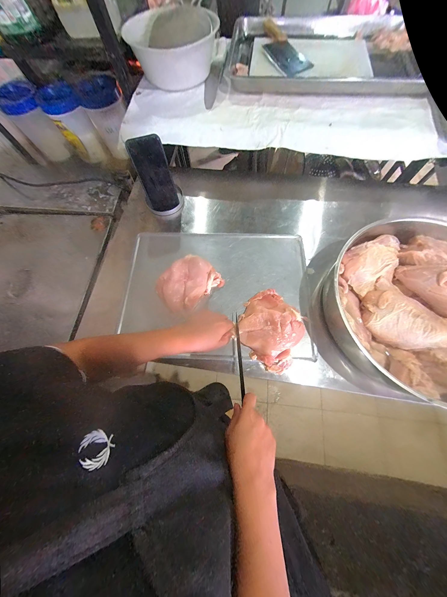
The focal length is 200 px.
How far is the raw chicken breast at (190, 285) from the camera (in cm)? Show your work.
Endpoints: (164, 303), (211, 264)
Actual span ≈ 14.9 cm
Span in the image = √((211 - 164)² + (303 - 264)²) = 61 px
Distance = focal length · actual span / span in the image = 200 · 14.9 / 61 = 48.9 cm
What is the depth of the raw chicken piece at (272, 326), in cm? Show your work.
Endpoints: (239, 315), (291, 362)
Actual span ≈ 15.1 cm
Span in the image = √((291 - 239)² + (362 - 315)²) = 70 px
Distance = focal length · actual span / span in the image = 200 · 15.1 / 70 = 43.1 cm
